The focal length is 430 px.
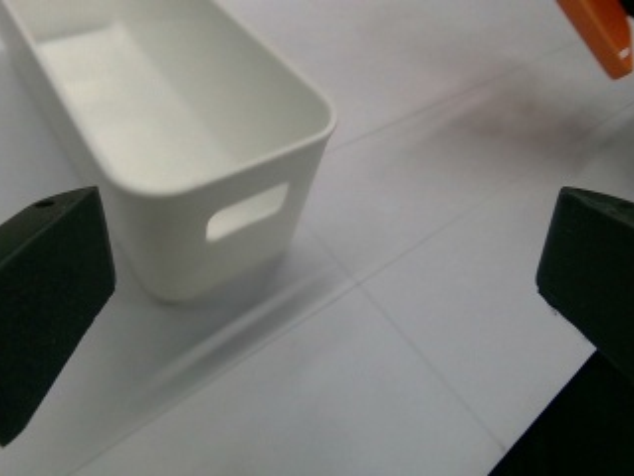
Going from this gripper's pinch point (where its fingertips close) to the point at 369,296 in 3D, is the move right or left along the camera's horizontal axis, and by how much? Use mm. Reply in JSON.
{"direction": "right", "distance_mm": 30}

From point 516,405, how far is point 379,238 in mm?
115

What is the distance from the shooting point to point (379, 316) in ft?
0.78

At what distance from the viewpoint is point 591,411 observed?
232 millimetres

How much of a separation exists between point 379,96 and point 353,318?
0.21 metres

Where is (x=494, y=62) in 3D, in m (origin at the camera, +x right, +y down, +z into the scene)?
(0.173, -0.172, 0.427)

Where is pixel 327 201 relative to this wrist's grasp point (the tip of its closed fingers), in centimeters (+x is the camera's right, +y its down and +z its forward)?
(0.7, -1.9, 17.2)

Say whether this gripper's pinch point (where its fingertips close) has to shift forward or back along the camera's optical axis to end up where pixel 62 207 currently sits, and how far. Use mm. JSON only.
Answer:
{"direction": "back", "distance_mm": 34}

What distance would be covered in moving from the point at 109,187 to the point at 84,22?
0.26 meters

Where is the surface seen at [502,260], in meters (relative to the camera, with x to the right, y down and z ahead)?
(0.118, 0.015, 0.279)

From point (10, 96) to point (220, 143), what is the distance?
14.9 centimetres

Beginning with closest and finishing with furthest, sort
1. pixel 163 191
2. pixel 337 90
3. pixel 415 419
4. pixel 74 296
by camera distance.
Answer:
pixel 74 296
pixel 163 191
pixel 415 419
pixel 337 90

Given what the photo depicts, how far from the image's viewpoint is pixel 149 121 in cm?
29.0

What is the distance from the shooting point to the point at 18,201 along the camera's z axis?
0.23m

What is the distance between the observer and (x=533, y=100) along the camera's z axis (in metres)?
0.40

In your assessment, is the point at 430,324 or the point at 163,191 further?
the point at 430,324

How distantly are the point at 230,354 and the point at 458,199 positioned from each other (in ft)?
0.62

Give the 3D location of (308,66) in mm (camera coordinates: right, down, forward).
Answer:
(-8, -147, 368)

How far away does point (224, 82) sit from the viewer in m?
0.25

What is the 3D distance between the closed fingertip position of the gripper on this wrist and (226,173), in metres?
0.06

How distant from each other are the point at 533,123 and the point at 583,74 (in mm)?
127

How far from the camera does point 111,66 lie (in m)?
0.32

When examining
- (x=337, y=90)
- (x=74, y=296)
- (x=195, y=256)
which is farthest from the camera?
(x=337, y=90)

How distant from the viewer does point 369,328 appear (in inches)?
9.14

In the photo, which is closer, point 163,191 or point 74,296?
point 74,296

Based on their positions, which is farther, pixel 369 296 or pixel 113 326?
pixel 369 296

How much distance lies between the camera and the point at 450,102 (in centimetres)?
37.3
